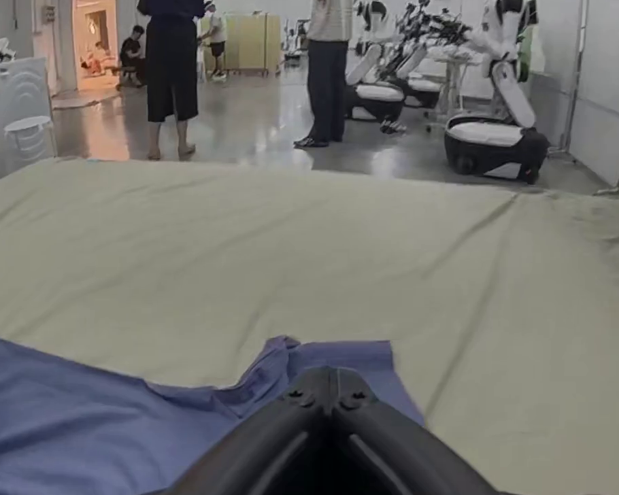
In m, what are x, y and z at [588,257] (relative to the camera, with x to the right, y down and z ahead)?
(0.577, 0.034, 0.669)

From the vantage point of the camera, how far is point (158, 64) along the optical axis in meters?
2.324

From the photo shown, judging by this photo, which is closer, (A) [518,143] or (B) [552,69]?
(A) [518,143]

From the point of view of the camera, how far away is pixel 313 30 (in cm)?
266.4

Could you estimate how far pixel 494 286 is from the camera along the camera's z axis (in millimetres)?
598

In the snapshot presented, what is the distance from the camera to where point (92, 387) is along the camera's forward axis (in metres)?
0.396

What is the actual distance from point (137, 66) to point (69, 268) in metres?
6.901

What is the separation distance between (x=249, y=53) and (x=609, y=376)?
7.875 metres

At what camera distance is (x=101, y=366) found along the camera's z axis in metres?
0.427

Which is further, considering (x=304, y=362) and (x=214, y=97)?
(x=214, y=97)

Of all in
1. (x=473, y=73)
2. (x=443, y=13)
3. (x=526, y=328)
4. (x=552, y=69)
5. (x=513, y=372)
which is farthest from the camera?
(x=473, y=73)

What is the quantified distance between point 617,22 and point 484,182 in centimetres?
163.4

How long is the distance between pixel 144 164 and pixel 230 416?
96.9 centimetres

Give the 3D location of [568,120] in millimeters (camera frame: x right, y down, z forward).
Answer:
(2301, -1087, 2804)

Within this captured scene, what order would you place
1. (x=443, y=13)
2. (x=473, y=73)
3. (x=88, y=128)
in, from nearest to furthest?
(x=443, y=13)
(x=88, y=128)
(x=473, y=73)

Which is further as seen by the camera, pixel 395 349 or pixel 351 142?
pixel 351 142

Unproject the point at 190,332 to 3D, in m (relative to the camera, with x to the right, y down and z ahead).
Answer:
(-0.159, 0.116, 0.500)

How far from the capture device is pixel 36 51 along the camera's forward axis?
558.6cm

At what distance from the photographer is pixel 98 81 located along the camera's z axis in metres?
6.606

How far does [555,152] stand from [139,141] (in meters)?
3.770

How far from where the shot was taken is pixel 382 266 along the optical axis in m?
0.654

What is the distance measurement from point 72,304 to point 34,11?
8099 mm

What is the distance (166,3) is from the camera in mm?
2071
